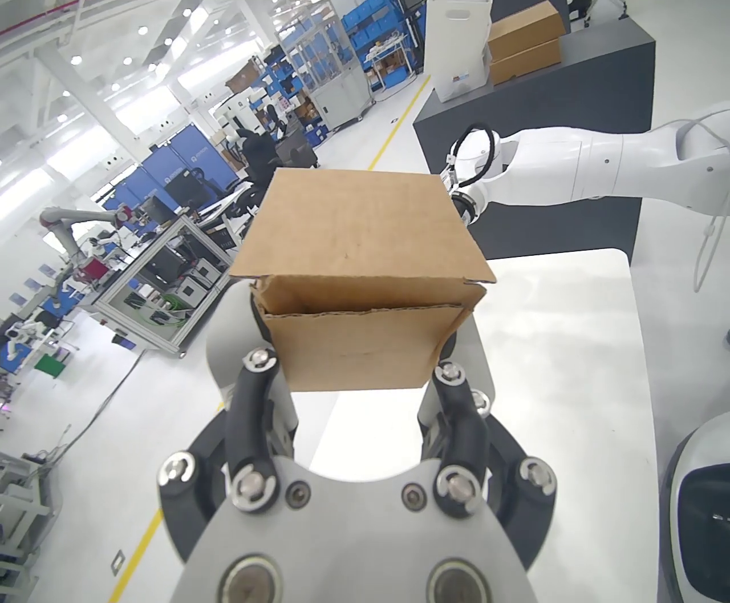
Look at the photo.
Which has the lower depth value, the surface at (x=578, y=173) or the dark counter seen at (x=542, y=114)? Answer: surface at (x=578, y=173)
Is it the case that the surface at (x=133, y=451) lies farther from the camera than the surface at (x=612, y=439)? Answer: Yes.
Range to the surface at (x=127, y=464) (centimeters)? Leave out the unit. Answer: 210.7
how far away is the surface at (x=604, y=455) from the camera in this shot
Report lengths in centimeters. Leave out the unit. Answer: 38.0
Guess how far the surface at (x=184, y=320) is from the lens. Report lengths in centimeters. Leave out the unit. Answer: 285.8
